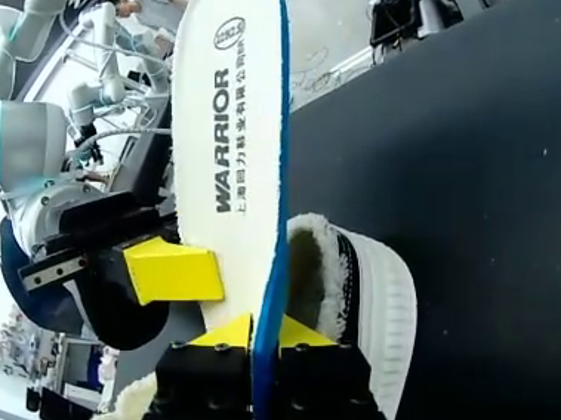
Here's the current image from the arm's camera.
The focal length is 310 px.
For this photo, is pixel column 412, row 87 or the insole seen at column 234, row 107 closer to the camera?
The insole seen at column 234, row 107
